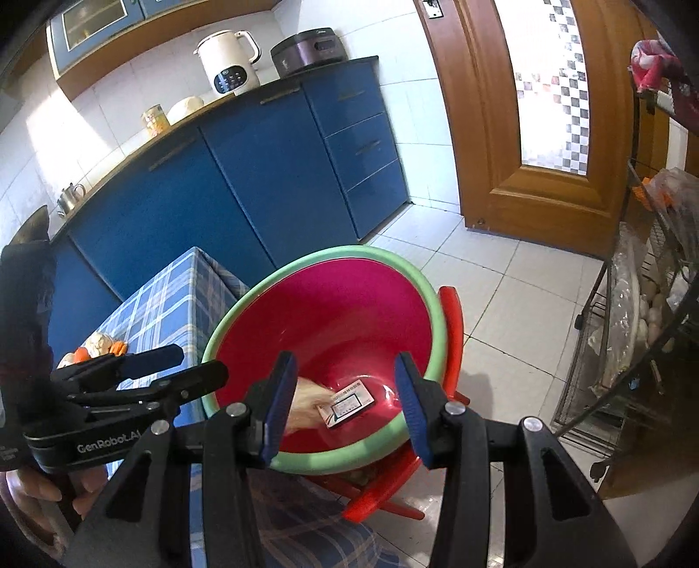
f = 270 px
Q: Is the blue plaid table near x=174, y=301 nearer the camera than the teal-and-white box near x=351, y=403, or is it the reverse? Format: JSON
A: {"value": "blue plaid table"}
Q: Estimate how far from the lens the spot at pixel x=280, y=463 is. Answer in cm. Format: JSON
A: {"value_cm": 16.2}
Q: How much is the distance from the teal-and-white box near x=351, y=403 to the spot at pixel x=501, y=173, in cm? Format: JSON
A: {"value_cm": 87.9}
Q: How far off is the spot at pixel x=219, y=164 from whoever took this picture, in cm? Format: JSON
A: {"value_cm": 64.7}
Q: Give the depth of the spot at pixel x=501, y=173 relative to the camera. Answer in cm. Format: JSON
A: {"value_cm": 77.3}
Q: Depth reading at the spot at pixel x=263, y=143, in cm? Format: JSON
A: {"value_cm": 71.2}
